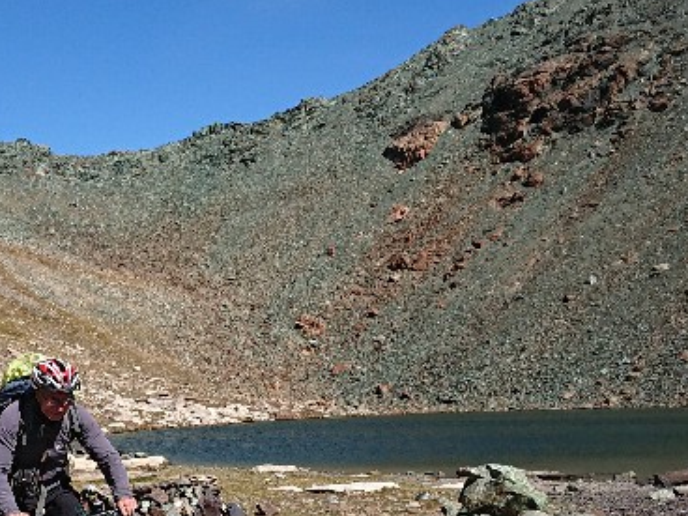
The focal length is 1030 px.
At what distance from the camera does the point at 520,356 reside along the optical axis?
256ft

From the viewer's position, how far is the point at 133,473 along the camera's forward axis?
31.6m

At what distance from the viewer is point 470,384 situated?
77984mm

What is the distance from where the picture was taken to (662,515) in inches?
992

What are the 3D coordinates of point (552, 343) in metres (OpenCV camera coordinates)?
(15.12, 6.41, 78.05)

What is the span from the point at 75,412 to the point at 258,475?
24287 millimetres

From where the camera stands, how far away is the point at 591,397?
70996 millimetres

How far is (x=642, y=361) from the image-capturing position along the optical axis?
7231 centimetres

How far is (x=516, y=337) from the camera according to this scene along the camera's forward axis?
80395 millimetres

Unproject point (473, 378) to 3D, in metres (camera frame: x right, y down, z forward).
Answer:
(9.52, 9.14, 78.42)

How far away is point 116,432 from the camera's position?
5943 cm

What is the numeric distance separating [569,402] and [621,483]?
39.3 m

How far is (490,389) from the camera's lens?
250 feet

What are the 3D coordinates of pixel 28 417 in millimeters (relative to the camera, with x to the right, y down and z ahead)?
(-2830, 1433, 8920)
